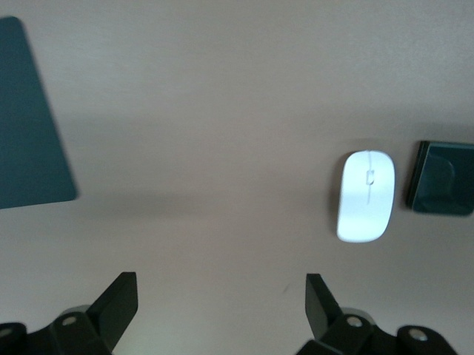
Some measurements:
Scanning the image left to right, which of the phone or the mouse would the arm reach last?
the phone
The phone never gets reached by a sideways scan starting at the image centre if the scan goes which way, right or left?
left
